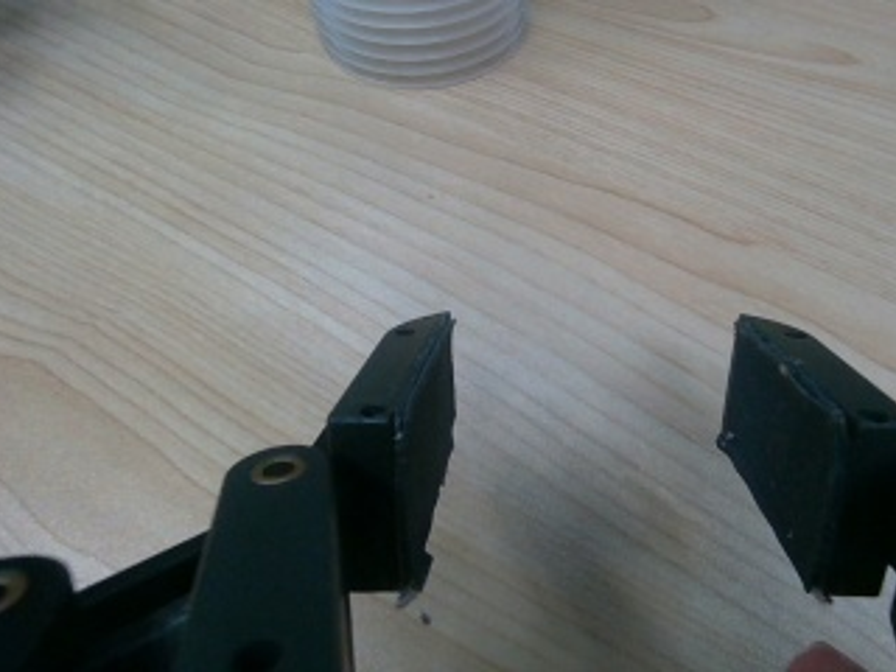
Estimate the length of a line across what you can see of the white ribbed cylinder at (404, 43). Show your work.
Physical size ≈ 6.3 cm
Edge pixels: (323, 43), (519, 43)
Size in the image = 519 − 323 = 196 px
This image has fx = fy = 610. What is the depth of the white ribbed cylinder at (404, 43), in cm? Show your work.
Distance = focal length × physical size ÷ size in the image = 610 × 6.3 ÷ 196 = 19.6 cm
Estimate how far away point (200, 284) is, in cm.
14.8
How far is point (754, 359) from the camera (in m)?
0.090
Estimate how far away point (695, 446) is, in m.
0.127
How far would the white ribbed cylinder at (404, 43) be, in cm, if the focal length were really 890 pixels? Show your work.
Distance = focal length × physical size ÷ size in the image = 890 × 6.3 ÷ 196 = 28.6 cm
